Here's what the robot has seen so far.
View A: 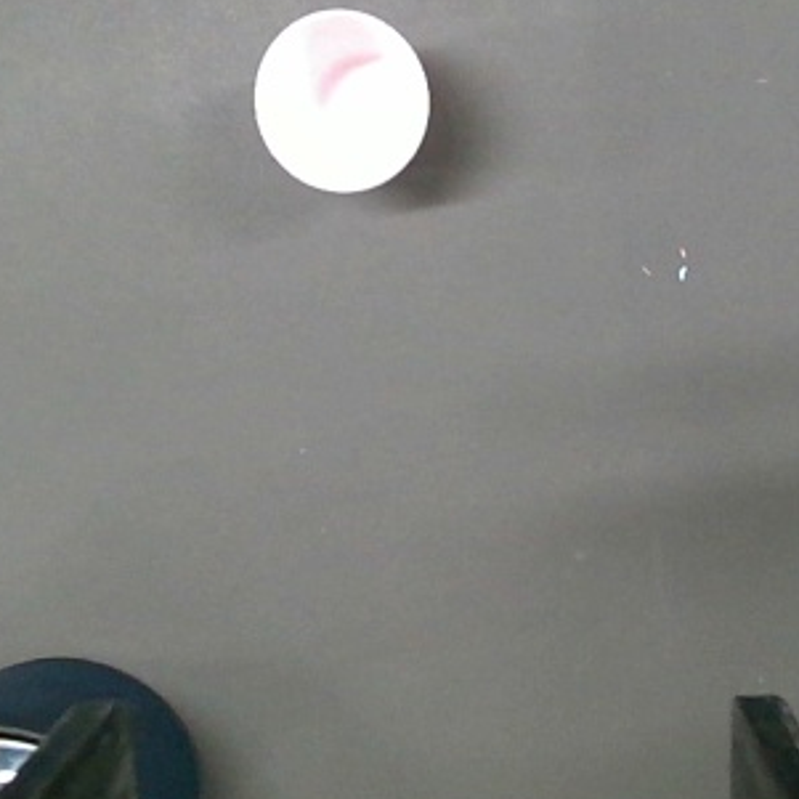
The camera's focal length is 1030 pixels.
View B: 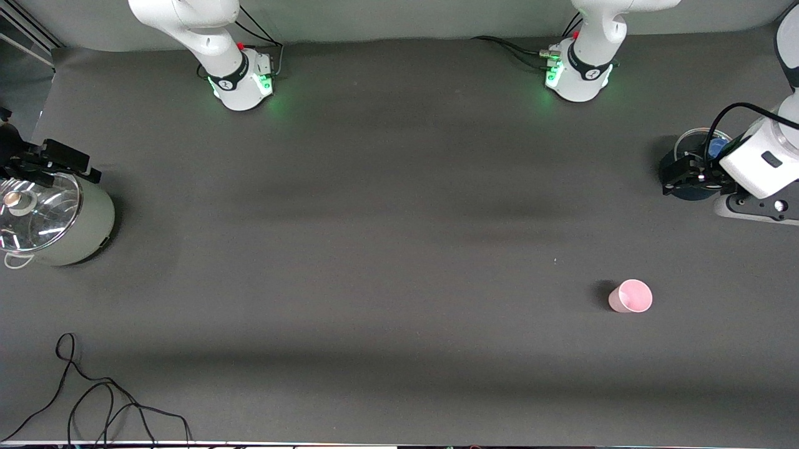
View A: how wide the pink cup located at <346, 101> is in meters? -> The pink cup located at <346, 101>: about 0.08 m.
